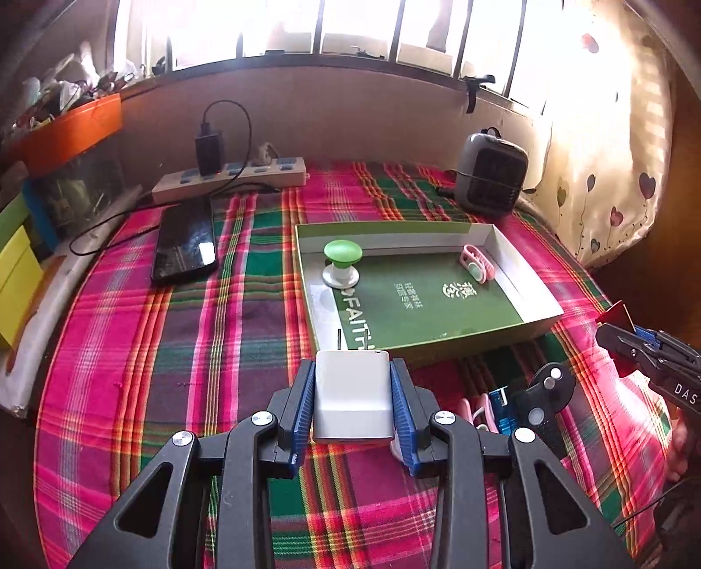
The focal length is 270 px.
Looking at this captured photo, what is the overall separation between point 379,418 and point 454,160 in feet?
1.923

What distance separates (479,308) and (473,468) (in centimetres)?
21.7

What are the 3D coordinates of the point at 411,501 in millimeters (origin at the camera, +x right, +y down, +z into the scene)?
(38, 126, 128)

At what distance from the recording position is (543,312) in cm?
23.5

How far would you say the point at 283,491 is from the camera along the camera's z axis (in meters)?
0.127

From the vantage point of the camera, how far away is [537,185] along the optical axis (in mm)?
499

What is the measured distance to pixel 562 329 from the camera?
24.0cm

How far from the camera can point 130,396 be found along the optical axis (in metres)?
0.145

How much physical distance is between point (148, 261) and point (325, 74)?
1.362ft

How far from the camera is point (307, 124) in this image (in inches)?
16.39

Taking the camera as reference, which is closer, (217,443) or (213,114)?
(217,443)

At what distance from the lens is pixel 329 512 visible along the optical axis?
0.396 ft

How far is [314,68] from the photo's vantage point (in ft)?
1.126

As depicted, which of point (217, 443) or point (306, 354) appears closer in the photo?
point (217, 443)

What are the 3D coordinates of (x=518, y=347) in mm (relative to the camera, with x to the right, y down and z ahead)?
(160, 48, 218)

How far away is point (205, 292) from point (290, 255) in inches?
3.70

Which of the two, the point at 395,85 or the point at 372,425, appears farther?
the point at 395,85

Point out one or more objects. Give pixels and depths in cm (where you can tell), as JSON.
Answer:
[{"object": "green knob", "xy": [343, 258], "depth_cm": 22.3}, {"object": "white charger", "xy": [351, 394], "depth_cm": 10.3}, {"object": "green box", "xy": [530, 322]}]
